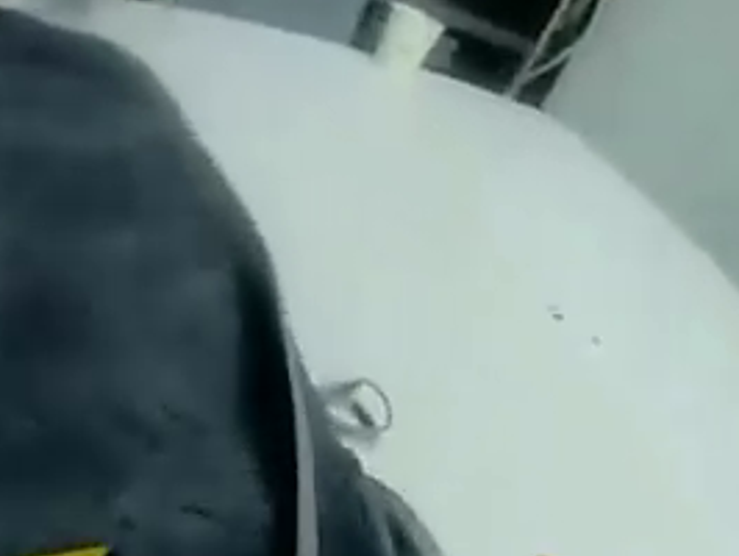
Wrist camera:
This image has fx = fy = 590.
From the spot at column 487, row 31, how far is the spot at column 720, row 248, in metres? 1.414 metres
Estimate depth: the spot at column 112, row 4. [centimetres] 50.5 centimetres
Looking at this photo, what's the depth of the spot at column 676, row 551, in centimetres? 26.0 centimetres
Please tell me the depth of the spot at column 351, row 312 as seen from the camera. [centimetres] 28.8 centimetres
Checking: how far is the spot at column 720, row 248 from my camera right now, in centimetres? 225.1 centimetres
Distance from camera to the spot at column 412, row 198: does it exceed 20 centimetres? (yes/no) yes
